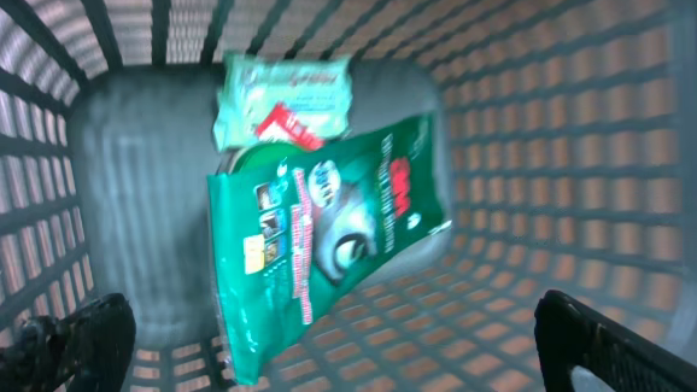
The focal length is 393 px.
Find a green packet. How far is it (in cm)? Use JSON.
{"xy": [324, 248], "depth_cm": 28.8}
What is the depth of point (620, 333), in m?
0.07
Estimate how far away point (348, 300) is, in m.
0.37
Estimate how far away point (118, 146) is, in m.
0.31
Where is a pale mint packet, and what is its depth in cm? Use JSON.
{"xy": [285, 91], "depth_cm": 33.2}
